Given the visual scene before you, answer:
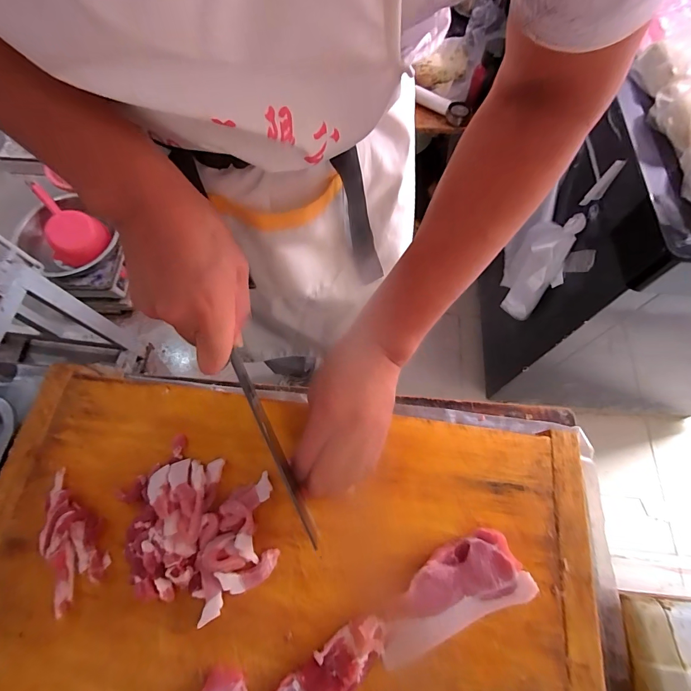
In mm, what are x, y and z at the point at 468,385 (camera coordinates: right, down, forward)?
(440, 145, 1315)

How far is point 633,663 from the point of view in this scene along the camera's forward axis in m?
0.329

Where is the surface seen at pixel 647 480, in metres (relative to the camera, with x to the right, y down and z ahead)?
(0.997, 0.445, 1.211)

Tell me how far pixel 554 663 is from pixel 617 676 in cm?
8.2

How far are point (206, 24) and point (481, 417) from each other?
41.2 centimetres

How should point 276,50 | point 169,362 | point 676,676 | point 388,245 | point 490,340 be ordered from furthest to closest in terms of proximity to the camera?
point 169,362 > point 490,340 > point 388,245 > point 676,676 > point 276,50

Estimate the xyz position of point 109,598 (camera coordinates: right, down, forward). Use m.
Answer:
(-0.215, 0.231, 0.334)

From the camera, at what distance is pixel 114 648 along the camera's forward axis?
321 millimetres

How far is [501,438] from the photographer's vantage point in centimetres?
38.3

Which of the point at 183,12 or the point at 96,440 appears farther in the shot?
the point at 96,440

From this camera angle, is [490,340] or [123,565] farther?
[490,340]

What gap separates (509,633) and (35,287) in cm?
121.1

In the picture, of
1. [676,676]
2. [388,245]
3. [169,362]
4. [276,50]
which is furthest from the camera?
[169,362]

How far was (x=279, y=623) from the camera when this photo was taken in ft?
1.066

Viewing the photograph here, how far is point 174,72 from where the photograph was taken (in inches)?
6.49

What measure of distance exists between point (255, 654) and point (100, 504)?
20.1cm

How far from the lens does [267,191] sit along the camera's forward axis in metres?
0.348

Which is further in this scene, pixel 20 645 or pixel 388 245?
pixel 388 245

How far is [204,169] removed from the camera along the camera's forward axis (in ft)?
1.089

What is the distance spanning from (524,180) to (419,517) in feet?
1.016

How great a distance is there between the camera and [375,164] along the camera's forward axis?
39.5cm

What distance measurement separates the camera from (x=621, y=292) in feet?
1.908

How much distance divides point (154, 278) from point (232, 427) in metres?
0.191
